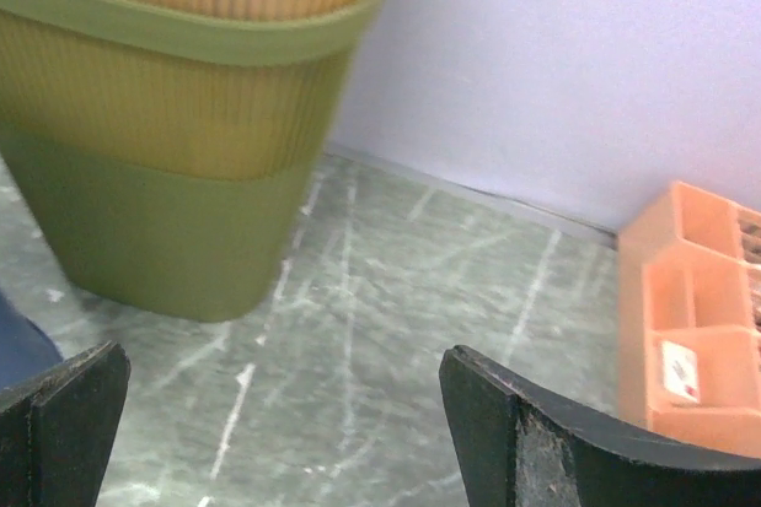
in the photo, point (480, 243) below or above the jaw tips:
above
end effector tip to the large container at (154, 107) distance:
15.3 cm
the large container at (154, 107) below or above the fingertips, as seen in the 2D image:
above
